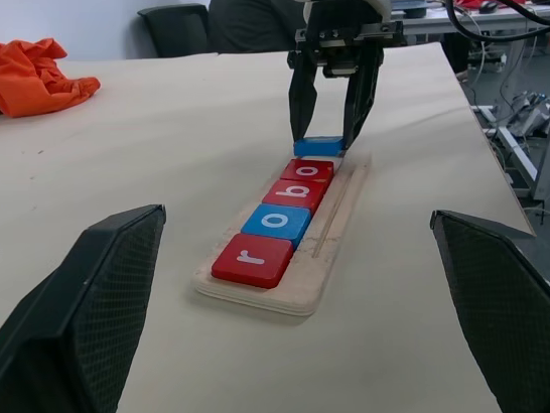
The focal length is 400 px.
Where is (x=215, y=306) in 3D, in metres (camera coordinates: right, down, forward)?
(-0.025, 0.042, 0.167)

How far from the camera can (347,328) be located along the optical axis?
151mm

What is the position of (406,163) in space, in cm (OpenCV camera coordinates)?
(8.9, -2.9, 27.0)

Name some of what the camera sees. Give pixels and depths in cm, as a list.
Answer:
- wooden tray (337,223): 20.3 cm

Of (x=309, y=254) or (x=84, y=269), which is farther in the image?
(x=309, y=254)

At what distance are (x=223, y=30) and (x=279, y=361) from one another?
3.804ft

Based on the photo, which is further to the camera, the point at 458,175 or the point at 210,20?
the point at 210,20

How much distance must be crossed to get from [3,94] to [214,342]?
0.45 meters

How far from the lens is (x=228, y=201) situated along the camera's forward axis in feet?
0.80

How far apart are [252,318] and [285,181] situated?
4.04 inches

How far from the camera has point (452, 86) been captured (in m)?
0.44

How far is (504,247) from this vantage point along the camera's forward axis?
0.07 meters

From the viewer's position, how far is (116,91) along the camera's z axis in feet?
1.80

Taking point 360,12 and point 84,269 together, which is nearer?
point 84,269

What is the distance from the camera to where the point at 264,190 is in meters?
0.25

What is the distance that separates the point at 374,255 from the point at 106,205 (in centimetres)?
17.1

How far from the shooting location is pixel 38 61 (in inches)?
19.77

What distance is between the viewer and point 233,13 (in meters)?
1.09
